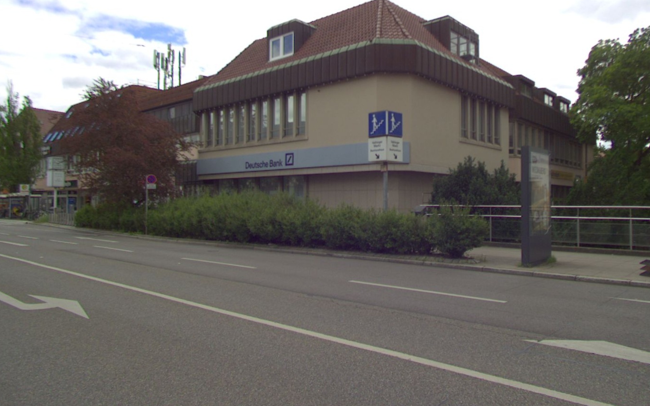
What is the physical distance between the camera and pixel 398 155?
553 inches

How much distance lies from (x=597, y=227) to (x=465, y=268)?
16.8 meters

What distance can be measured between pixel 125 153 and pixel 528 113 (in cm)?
2515

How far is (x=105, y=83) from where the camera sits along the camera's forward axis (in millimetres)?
28119

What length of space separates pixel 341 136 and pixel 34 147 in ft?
139

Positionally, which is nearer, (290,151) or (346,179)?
(346,179)

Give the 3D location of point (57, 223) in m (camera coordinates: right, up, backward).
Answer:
(-20.79, -1.55, -38.49)

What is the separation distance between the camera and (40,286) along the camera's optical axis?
8.41 metres

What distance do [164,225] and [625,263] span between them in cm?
1716

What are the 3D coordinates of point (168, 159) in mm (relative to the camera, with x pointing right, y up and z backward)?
(-8274, 2258, -25746)

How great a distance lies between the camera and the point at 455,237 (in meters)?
10.9

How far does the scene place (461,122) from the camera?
77.8ft

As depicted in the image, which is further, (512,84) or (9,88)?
(9,88)

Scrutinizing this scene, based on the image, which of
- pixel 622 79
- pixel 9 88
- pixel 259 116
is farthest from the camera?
pixel 9 88

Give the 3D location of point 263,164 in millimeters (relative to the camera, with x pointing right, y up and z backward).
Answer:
(-3241, 1981, -25334)

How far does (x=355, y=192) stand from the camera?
22.1m

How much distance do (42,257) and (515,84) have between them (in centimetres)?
2950

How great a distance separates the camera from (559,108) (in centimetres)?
3809

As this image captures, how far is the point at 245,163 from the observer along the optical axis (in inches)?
1038

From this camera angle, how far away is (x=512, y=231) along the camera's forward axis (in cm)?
1515

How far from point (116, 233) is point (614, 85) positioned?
123 feet

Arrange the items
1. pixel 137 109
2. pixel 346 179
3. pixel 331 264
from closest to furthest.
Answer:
pixel 331 264 < pixel 346 179 < pixel 137 109

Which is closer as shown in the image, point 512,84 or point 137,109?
point 137,109
